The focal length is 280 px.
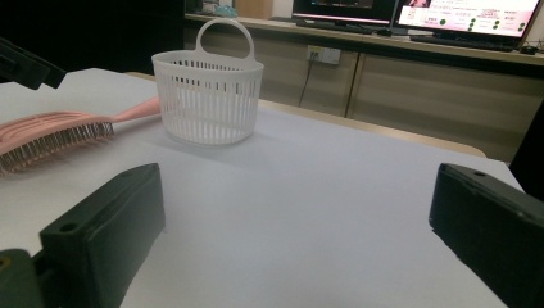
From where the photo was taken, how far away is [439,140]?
1.587ft

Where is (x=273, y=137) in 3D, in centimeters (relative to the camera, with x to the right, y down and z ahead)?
(0.3, -2.1, 37.8)

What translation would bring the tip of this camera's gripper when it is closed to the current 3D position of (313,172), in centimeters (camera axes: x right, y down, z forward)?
(3.8, 1.5, 19.6)

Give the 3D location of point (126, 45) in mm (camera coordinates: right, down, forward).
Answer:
(-633, -471, 1209)

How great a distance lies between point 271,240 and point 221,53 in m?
1.63

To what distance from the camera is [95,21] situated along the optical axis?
42.58 inches

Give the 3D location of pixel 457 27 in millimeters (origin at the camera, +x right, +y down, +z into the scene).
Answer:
(958, -649, 1426)

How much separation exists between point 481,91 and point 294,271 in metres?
1.48

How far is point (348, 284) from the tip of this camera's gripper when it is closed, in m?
0.12

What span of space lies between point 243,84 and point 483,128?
1460 mm

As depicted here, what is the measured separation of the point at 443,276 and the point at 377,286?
52 millimetres

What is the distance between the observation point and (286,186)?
280mm

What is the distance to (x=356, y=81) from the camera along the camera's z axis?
4.791 ft

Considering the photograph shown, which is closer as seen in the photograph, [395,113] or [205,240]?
[205,240]

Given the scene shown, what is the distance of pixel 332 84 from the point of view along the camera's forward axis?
1500 millimetres

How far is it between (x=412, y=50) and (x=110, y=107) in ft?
4.32

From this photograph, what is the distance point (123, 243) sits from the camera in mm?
65

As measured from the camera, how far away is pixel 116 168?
286 millimetres

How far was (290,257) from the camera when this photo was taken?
20.3 centimetres

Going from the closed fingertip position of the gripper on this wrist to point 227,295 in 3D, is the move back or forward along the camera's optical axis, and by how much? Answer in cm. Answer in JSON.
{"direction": "forward", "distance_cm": 6.0}

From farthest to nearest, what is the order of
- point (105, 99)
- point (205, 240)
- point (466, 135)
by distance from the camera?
point (466, 135)
point (105, 99)
point (205, 240)

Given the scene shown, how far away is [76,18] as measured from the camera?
1.02 metres

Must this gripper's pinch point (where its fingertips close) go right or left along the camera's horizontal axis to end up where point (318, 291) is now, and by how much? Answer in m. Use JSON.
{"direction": "right", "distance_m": 0.022}

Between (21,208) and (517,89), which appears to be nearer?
(21,208)

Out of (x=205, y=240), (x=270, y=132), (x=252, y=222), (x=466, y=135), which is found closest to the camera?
(x=205, y=240)

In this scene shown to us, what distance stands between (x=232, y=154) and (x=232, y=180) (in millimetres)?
53
